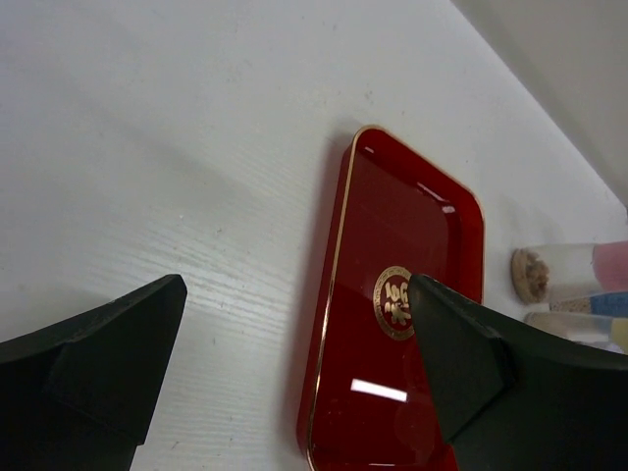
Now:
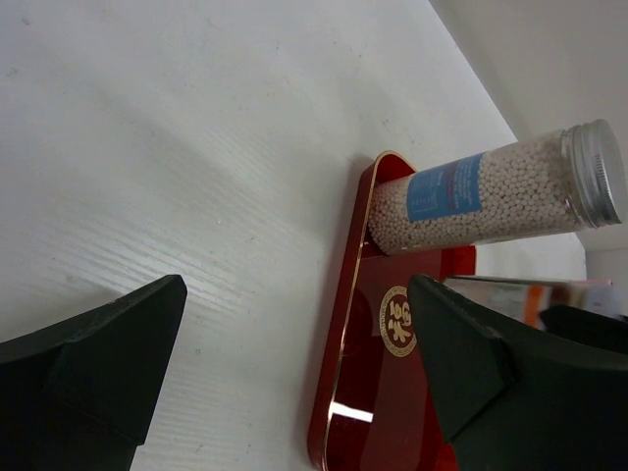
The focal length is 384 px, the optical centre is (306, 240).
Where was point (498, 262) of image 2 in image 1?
[516, 229]
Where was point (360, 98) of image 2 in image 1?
[338, 73]
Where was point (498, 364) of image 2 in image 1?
on the gripper
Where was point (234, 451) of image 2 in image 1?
[213, 446]
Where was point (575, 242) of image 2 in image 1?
[612, 201]
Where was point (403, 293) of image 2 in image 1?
[401, 274]
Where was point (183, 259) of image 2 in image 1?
[143, 257]
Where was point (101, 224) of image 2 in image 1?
[52, 230]
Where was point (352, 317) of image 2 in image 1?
[341, 302]
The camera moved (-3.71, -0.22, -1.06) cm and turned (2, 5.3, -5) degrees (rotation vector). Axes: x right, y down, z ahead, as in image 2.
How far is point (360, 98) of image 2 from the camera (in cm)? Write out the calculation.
Same point in image 1: (338, 73)
Lens distortion: small
With the camera's turn undone = (338, 73) rotated by (-2, -5.3, 5) degrees = (316, 91)
Parallax in x = 316 - 360 = -44 px
Pixels from centre = 316 - 306 = 10 px
Depth = (focal length × move right - pixels from centre × move ahead) / parallax = (384 × (-3.71) - 10 × (-1.06)) / (-44) = (-1424.64 - (-10.6)) / (-44) = -1414.04 / (-44) = 32.1 cm
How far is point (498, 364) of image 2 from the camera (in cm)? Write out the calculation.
Same point in image 1: it moves with the camera, so can't triangulate
Depth by eye ≈ 7.6 cm
